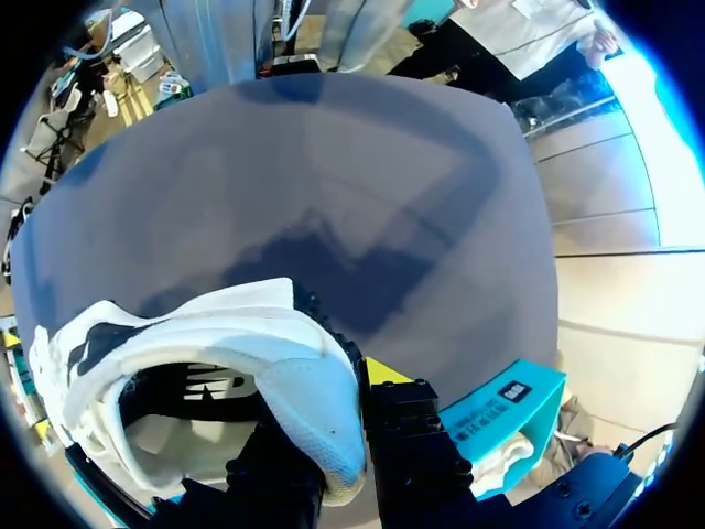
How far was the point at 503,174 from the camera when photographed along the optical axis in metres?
0.400

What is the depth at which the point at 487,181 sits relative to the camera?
0.382m

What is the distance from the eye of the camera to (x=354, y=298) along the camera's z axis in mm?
310

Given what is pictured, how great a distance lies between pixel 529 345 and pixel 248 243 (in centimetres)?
62.0

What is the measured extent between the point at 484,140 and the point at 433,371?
0.477 metres

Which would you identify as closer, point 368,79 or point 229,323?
point 229,323

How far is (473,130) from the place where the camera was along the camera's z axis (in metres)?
0.381

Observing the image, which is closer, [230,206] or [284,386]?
[284,386]

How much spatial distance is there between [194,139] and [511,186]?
61.4cm

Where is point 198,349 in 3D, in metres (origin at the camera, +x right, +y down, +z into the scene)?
(-0.060, 0.031, 0.074)

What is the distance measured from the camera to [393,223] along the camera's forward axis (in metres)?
0.327

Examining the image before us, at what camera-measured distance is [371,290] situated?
317 mm

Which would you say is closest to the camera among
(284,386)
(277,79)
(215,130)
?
(284,386)

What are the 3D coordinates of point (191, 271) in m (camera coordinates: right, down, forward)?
(-0.210, 0.002, 0.255)

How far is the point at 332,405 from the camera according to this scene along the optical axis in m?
0.069

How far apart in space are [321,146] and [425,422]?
1.107 feet

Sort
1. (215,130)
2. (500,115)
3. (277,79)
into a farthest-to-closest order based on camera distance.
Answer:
(500,115), (277,79), (215,130)

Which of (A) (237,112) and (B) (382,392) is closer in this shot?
(B) (382,392)

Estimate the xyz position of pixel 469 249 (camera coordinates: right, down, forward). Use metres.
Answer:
(0.205, -0.035, 0.363)

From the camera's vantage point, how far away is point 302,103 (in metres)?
0.293

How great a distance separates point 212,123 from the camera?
0.257m

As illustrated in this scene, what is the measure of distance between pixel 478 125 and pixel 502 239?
0.864 feet

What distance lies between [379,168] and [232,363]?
0.323 m
